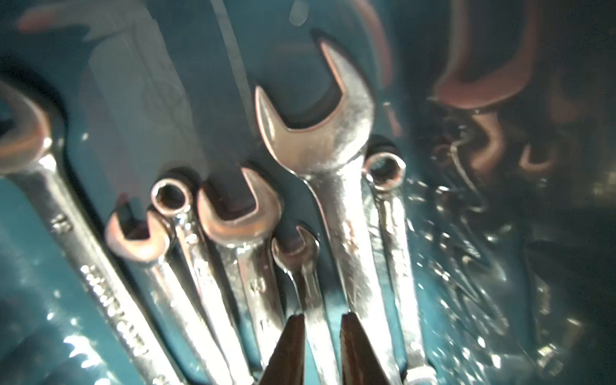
[request] point column 413, row 378 vs point column 22, row 78, which is further away
Reply in plain English.
[reply] Point column 413, row 378.
[request] Which one is more distant from the lens: the small open-ended wrench near column 300, row 255 or point column 276, row 379? Reply in plain English.
[reply] The small open-ended wrench near column 300, row 255 is the more distant one.
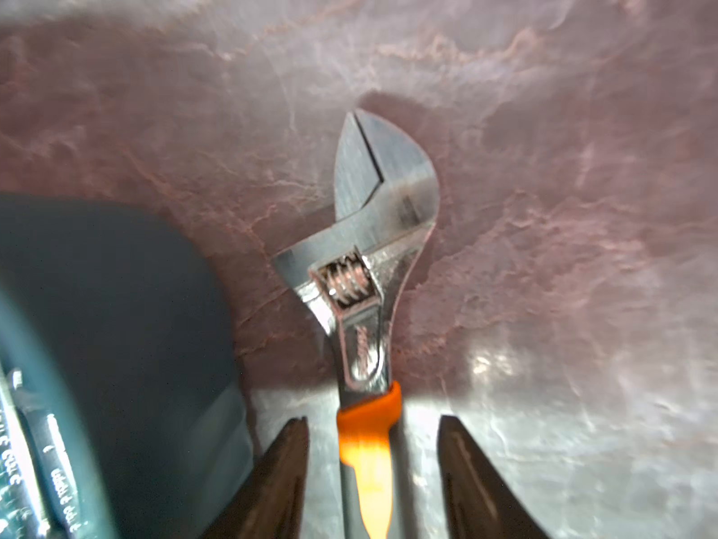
[request] the storage box near column 130, row 304 vs the adjustable wrench near column 364, row 261, which is further away
Reply in plain English.
[reply] The adjustable wrench.
